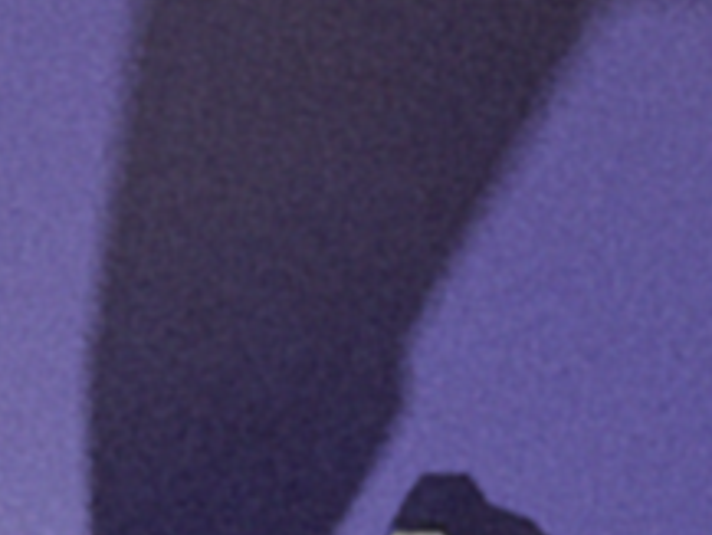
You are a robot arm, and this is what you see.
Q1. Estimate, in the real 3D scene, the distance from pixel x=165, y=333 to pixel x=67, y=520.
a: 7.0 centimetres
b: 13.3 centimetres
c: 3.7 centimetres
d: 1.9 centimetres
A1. d

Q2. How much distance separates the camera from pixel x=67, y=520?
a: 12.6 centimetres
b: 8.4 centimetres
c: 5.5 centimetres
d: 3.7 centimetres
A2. a

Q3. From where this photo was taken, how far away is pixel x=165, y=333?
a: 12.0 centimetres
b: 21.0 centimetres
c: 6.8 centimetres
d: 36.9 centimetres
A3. a

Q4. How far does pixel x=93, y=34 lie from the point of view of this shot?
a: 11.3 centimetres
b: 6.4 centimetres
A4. a

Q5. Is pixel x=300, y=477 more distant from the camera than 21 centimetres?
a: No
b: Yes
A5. a

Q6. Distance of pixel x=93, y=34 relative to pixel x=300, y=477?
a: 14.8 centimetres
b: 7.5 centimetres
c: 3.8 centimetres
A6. c

